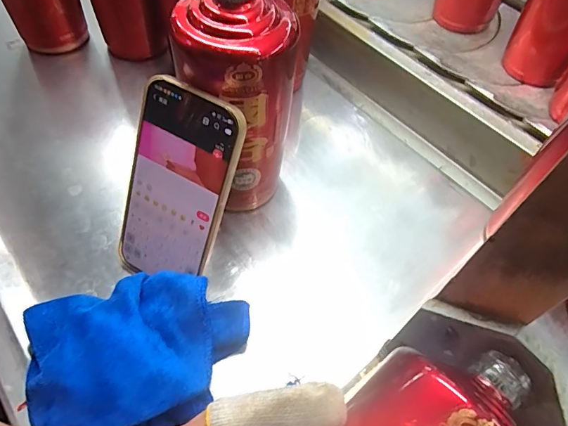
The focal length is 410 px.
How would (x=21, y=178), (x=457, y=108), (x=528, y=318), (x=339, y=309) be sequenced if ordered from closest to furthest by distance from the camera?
(x=528, y=318) → (x=339, y=309) → (x=21, y=178) → (x=457, y=108)

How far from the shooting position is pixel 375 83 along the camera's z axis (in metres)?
0.504

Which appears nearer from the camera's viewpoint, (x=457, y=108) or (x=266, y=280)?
(x=266, y=280)

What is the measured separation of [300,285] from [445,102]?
0.836 feet

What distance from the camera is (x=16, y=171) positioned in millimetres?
393

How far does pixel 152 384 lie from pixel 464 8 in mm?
511

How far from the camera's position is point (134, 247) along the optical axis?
33.2cm

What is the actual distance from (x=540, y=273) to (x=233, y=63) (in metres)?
0.197

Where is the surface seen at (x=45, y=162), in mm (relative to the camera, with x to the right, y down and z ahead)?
(-234, -49, 402)

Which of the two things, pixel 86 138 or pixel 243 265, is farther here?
pixel 86 138

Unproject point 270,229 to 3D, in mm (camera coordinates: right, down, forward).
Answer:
(-12, 15, 381)

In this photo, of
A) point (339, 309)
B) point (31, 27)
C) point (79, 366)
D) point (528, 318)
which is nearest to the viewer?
point (528, 318)

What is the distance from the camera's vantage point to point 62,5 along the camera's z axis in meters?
0.460

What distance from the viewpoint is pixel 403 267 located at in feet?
1.175

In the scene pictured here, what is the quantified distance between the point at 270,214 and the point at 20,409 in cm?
23.9

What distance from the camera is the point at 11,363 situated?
29.0cm

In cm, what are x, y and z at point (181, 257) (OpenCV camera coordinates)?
(-7.9, 3.4, 31.6)

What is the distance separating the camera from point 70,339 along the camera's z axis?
0.880ft

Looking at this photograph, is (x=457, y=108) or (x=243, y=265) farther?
(x=457, y=108)

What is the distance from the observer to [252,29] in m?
0.254

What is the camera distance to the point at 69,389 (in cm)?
25.3

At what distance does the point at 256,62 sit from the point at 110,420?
0.762ft

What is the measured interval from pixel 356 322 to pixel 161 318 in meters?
0.151
